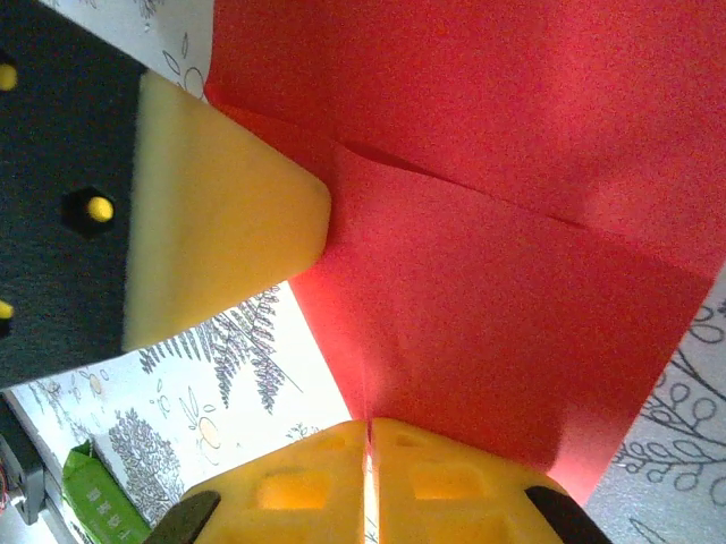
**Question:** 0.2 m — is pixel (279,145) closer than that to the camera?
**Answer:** Yes.

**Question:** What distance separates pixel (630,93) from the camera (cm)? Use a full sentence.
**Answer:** The camera sees pixel (630,93) at a depth of 5.3 cm.

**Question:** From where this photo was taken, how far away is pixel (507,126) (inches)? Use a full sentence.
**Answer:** The depth of pixel (507,126) is 2.4 in.

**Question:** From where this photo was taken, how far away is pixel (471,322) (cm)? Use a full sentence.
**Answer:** The camera is separated from pixel (471,322) by 7.4 cm.

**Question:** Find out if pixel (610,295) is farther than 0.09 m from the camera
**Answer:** No.

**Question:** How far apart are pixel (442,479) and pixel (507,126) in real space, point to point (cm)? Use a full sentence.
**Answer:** The segment joining pixel (442,479) and pixel (507,126) has a length of 5.5 cm.

